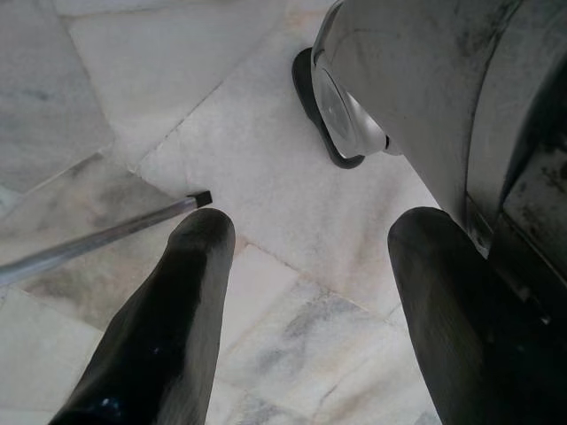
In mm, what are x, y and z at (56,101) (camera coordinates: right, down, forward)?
(-341, -170, 519)

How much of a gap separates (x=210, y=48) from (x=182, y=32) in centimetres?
4.4

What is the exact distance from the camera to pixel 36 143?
21.11 inches

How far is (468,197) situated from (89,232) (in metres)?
0.618

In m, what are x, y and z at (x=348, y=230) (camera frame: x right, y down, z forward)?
(0.104, 0.025, 0.597)

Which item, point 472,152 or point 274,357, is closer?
point 472,152

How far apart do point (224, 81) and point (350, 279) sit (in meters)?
0.383

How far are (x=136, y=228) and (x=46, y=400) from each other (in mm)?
482

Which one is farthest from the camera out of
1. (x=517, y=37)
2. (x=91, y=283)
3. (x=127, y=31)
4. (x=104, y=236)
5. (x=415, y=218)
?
(x=91, y=283)

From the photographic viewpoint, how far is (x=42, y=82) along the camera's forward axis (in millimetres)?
511

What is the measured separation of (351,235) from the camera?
599 millimetres

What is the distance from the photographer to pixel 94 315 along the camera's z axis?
626 mm

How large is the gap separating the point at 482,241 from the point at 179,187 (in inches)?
20.95

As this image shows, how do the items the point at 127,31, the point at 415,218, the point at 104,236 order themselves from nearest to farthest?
the point at 415,218 < the point at 104,236 < the point at 127,31

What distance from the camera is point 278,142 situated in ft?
1.810

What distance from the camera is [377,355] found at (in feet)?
2.211

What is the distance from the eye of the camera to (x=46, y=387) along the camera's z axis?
0.671m

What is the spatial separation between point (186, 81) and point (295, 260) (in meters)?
0.332

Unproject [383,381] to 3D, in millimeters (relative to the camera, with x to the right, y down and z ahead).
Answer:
(189, 323, 694)

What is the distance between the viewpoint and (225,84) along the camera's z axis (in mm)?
523

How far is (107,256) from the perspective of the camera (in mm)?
593

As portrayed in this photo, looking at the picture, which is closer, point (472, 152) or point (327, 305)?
point (472, 152)

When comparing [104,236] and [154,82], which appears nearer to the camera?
[104,236]
